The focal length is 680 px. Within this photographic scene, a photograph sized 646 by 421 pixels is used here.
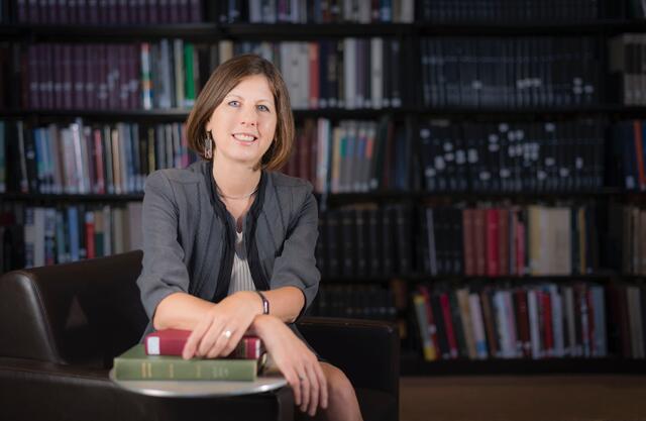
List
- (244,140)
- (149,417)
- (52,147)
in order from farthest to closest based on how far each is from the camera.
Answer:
(52,147), (244,140), (149,417)

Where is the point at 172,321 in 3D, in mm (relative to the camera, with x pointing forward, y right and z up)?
(1314, -291, -214)

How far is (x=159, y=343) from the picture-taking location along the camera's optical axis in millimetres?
1065

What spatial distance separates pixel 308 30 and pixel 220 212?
6.18 ft

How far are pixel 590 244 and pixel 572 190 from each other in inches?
10.9

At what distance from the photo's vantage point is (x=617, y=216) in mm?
3277

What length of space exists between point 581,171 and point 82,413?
2.57 meters

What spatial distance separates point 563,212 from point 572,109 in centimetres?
48

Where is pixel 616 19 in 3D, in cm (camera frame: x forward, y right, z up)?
(318, 137, 89)

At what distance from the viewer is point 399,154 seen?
10.7 feet

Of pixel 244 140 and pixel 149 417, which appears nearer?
pixel 149 417

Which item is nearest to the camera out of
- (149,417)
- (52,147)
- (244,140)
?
(149,417)

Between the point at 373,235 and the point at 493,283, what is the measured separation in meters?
0.72

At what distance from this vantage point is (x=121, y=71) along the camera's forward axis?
10.3 ft

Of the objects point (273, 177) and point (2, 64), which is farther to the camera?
point (2, 64)

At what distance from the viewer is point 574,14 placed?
318 cm

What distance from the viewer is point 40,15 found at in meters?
3.11

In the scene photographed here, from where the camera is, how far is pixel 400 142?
3.26 metres

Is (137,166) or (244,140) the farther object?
(137,166)

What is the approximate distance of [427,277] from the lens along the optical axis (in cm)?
321

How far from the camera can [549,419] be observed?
2.62 m

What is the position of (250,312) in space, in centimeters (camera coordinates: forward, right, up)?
(124, -13, -18)

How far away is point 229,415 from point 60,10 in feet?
8.34
